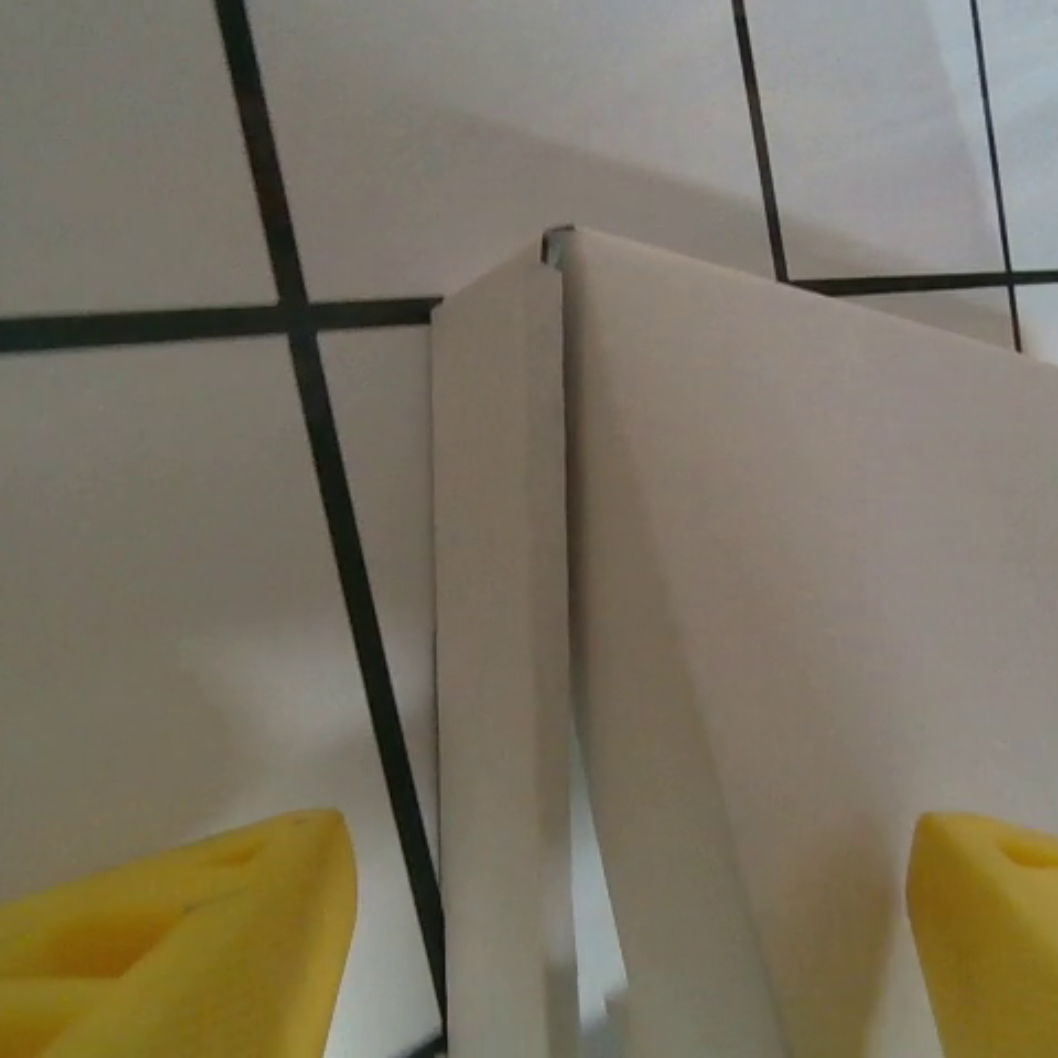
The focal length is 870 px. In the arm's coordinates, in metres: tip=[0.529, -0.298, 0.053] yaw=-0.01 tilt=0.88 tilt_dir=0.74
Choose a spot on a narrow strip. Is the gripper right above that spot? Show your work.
Narrow strip: pixel (501, 664)
Spot straight below the gripper: (564, 831)
Error right in the image ≈ -0.004 m
Error up in the image ≈ 0.020 m
Image right, in the arm's axes = (cos(yaw), sin(yaw)) = (cos(-0.01), sin(-0.01)) = (1.000, -0.010)
Image up, in the arm's axes = (-sin(yaw), cos(yaw)) = (0.010, 1.000)
Move = error right * image right + error up * image up = -0.004 * (1.000, -0.010) + 0.020 * (0.010, 1.000) = (-0.004, 0.020) m
Goal = tip + move = (0.529, -0.298) + (-0.004, 0.020) = (0.525, -0.278) m
Length of the move = sqrt((-0.004)^2 + 0.020^2) = 0.02040 m
Lined up (within 0.02 m)? 0.02040 >= 0.02, so no
